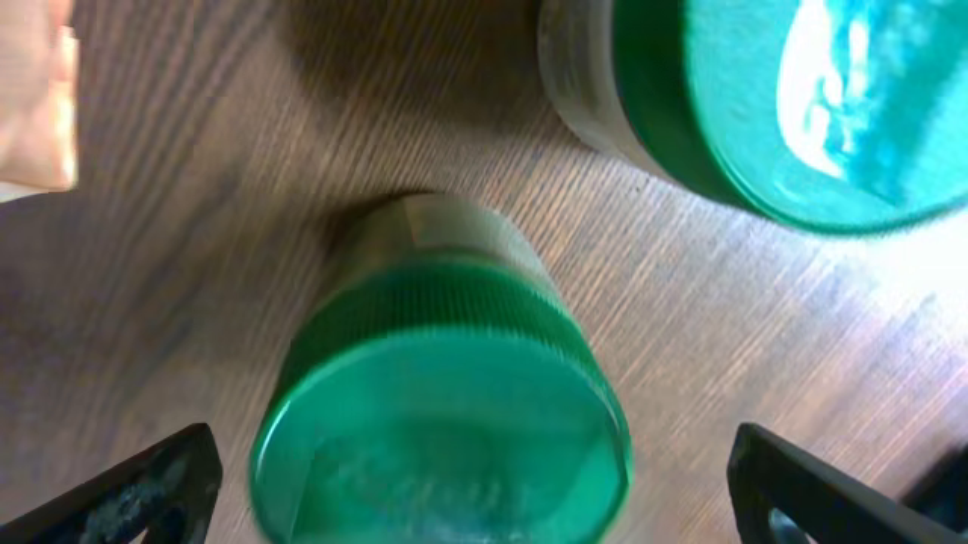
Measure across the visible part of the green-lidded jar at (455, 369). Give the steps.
Real span ≈ 5.1 cm
Edge pixels: (283, 369), (599, 369)
Span in pixels = 599 - 283 = 316 px
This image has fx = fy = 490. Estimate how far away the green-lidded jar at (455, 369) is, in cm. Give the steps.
Depth = focal length · real span / span in pixels = 490 · 5.1 / 316 = 7.9 cm
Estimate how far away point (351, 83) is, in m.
0.133
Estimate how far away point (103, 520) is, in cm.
6.4
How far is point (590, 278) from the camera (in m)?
0.164
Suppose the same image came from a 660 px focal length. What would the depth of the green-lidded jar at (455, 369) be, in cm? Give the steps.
Depth = focal length · real span / span in pixels = 660 · 5.1 / 316 = 10.7 cm
